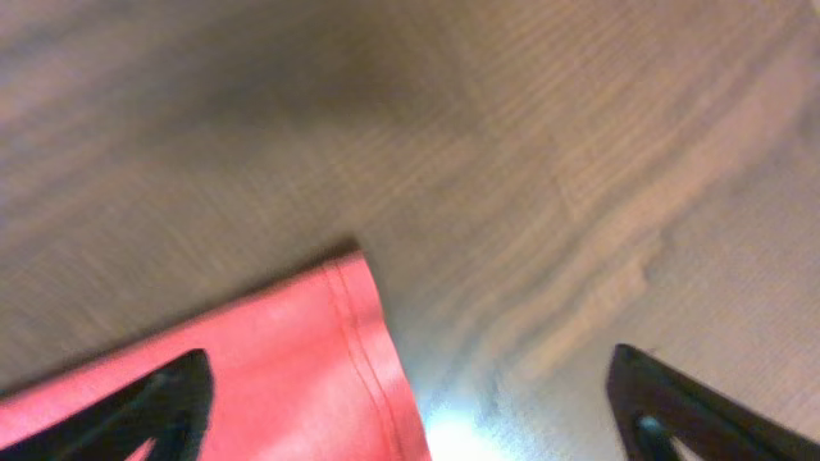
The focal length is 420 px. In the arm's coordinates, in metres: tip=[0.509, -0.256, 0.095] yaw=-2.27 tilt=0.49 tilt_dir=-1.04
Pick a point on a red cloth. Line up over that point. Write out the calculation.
Red cloth: pixel (314, 402)
Where the gripper would land: (369, 309)
Offset right in the image ~ -0.025 m
Offset up in the image ~ -0.043 m
Image right, in the arm's axes = (cos(yaw), sin(yaw)) = (cos(-2.27), sin(-2.27)) = (-0.644, -0.765)
Image up, in the arm's axes = (-sin(yaw), cos(yaw)) = (0.765, -0.644)
Move = offset right * image right + offset up * image up = -0.025 * (-0.644, -0.765) + (-0.043) * (0.765, -0.644) = (-0.017, 0.047) m
Target = tip + move = (0.509, -0.256) + (-0.017, 0.047) = (0.492, -0.209) m
Length of the move = sqrt((-0.017)**2 + 0.047**2) = 0.050 m
Already lined up (within 0.02 m)? 0.050 >= 0.02, so no
